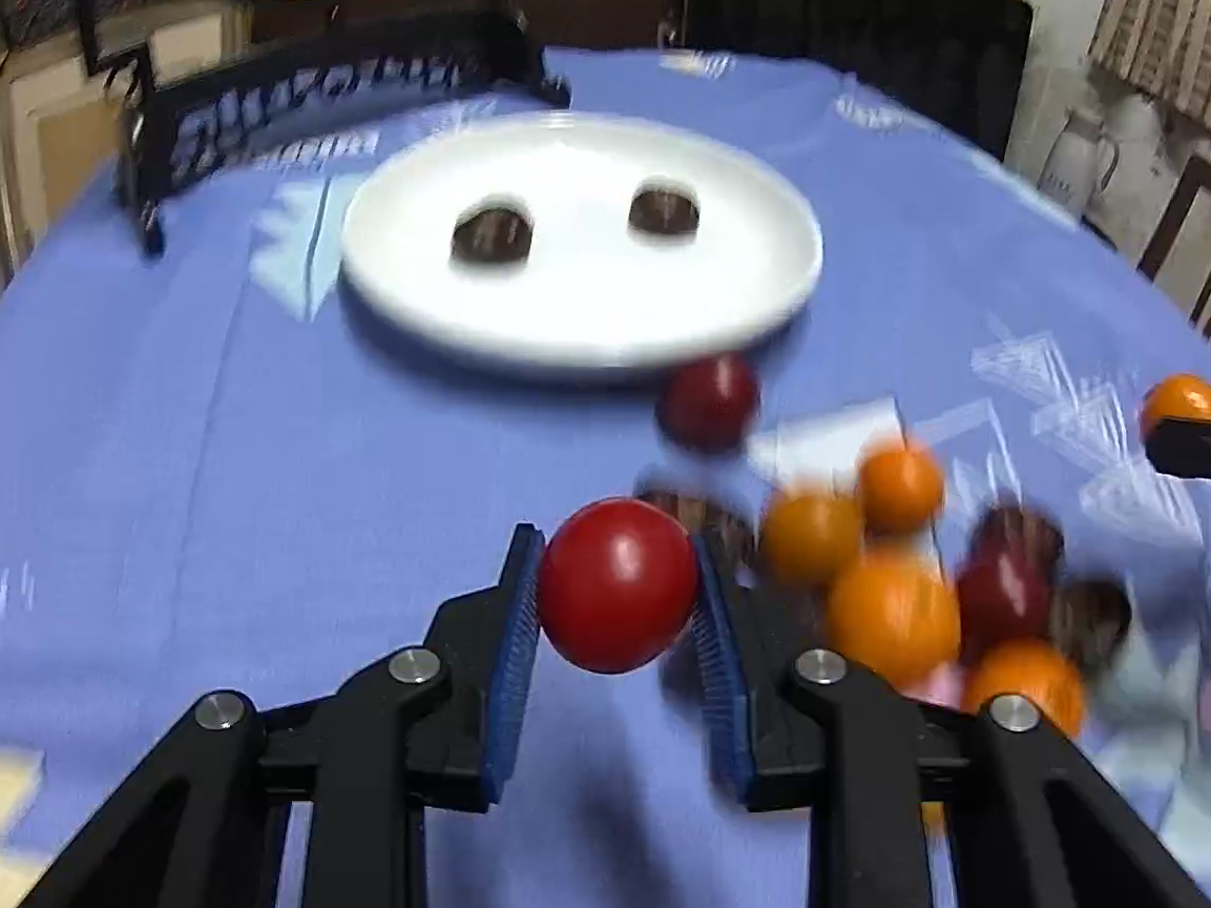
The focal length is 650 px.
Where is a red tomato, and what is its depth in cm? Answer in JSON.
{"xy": [619, 582], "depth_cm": 10.4}
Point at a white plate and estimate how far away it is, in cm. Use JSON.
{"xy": [582, 314], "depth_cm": 31.4}
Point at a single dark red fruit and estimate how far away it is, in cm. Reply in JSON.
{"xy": [710, 400], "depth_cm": 24.3}
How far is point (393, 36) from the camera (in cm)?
47.0
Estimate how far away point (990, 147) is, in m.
1.479
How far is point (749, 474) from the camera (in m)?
0.254
